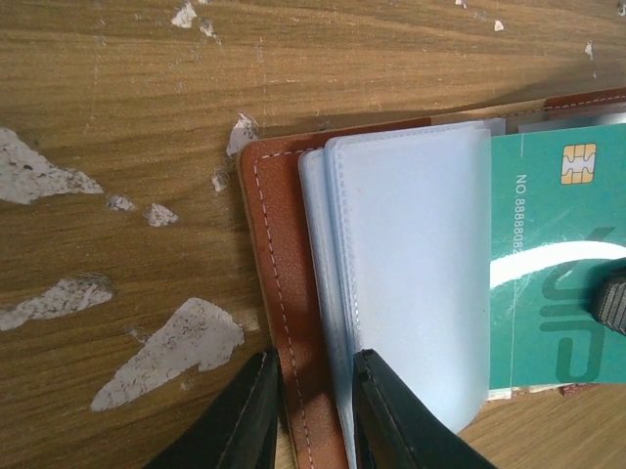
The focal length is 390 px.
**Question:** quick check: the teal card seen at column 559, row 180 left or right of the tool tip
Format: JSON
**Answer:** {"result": "right"}

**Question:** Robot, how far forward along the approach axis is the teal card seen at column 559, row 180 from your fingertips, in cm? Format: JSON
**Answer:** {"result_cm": 3.1}

